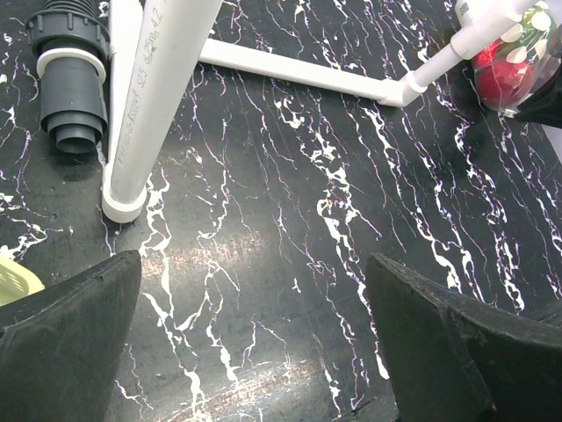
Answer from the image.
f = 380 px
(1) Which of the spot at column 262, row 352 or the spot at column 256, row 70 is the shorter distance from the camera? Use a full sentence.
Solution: Of the spot at column 262, row 352 and the spot at column 256, row 70, the camera is closer to the spot at column 262, row 352.
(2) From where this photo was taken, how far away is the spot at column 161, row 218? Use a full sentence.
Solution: The image puts the spot at column 161, row 218 at a depth of 35.0 centimeters.
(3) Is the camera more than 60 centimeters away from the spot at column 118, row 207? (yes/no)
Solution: no
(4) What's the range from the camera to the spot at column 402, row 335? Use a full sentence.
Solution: The spot at column 402, row 335 has a depth from the camera of 11.4 centimeters.
